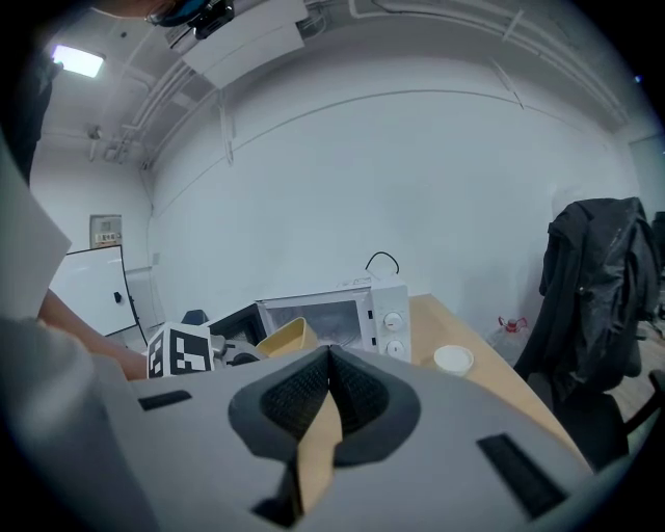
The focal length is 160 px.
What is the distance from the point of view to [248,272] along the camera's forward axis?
3.438ft

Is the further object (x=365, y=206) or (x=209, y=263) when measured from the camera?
(x=209, y=263)

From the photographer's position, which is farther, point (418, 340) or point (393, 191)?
point (393, 191)

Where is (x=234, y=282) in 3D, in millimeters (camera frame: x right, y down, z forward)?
(-760, 114, 1092)

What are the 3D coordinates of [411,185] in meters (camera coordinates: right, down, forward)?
(0.439, -0.454, 0.758)

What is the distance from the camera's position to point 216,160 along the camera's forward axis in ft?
3.28

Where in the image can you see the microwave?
(343, 313)

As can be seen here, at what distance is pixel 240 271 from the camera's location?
106.4 cm

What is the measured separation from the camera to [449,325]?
0.48 m

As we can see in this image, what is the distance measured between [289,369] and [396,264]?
84.0cm

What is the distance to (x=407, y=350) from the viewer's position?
12.76 inches

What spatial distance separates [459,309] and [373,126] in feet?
4.03

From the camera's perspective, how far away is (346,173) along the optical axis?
822 mm

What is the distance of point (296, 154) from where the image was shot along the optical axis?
86.5 cm

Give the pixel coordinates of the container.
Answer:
(286, 337)

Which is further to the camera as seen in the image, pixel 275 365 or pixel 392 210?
pixel 392 210

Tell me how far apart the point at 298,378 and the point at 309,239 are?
88.6cm

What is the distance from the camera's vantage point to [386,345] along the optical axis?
334 millimetres

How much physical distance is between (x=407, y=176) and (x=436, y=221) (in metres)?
0.30
